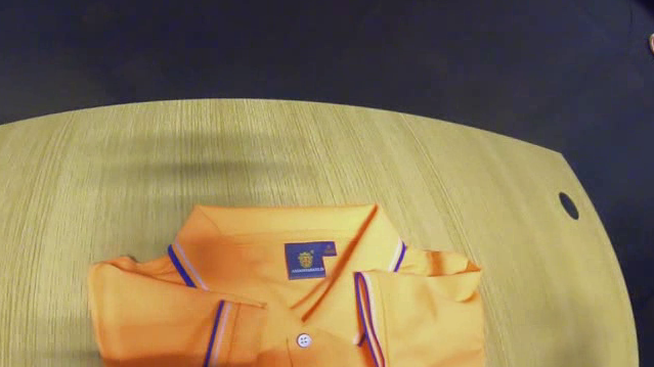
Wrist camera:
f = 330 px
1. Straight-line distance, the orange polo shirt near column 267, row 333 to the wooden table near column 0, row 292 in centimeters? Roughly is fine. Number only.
22
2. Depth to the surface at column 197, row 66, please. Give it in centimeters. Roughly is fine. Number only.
30
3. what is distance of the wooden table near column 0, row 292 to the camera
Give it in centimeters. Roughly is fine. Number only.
15
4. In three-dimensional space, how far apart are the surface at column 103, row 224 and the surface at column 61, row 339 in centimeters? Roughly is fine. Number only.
11
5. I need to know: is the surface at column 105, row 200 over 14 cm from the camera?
yes
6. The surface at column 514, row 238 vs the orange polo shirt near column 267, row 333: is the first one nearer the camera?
no
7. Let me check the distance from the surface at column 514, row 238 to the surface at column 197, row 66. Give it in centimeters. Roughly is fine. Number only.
41
